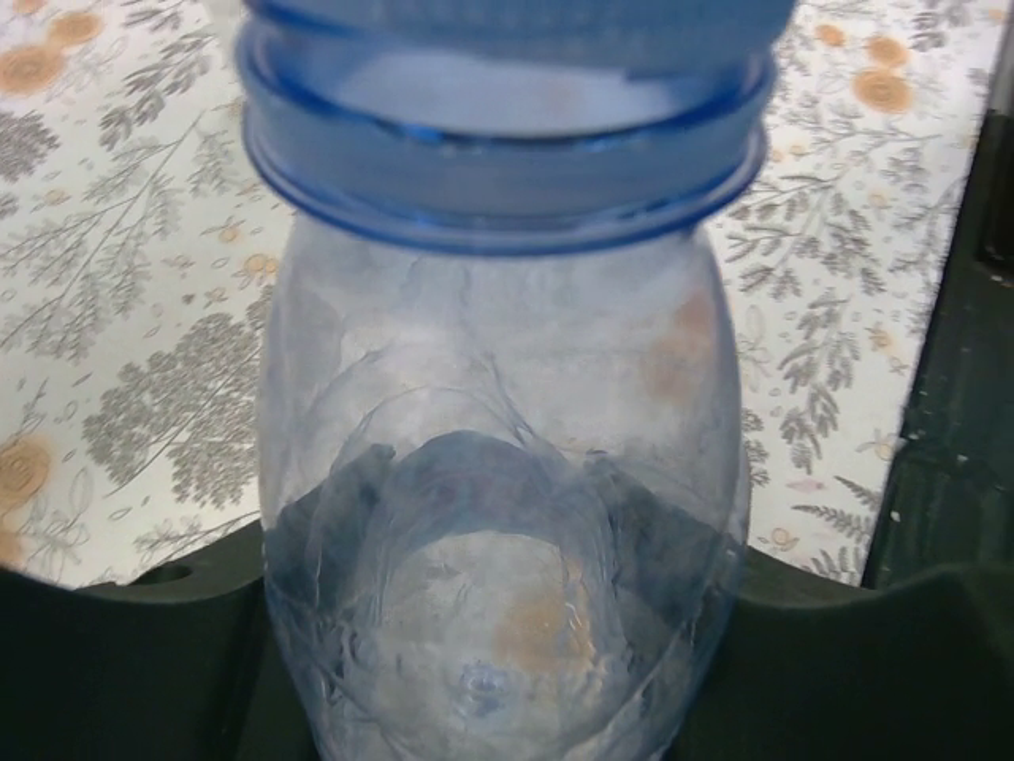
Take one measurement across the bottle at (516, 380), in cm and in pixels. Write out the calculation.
Physical span ~ 23.1 cm
Edge pixels: (263, 380), (737, 380)
Span in the image = 737 - 263 = 474 px
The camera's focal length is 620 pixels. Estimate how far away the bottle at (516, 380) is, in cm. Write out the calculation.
Distance from the camera = focal length * physical span / span in the image = 620 * 23.1 / 474 = 30.2 cm
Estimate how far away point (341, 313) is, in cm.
30.5
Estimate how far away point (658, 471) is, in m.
0.286
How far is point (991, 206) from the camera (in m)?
0.368
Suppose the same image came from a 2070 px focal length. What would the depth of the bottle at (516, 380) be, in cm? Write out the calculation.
Distance from the camera = focal length * physical span / span in the image = 2070 * 23.1 / 474 = 100.9 cm
